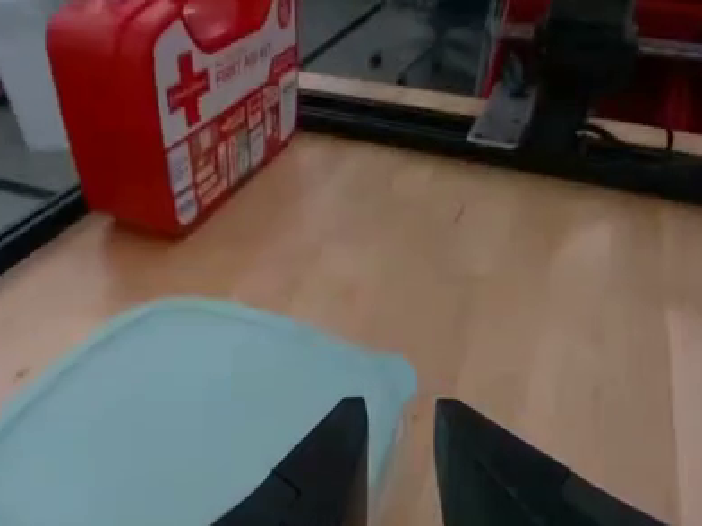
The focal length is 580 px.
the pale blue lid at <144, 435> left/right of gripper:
Left
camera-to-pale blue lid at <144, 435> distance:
24 centimeters
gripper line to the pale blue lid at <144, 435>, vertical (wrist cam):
7 centimeters down
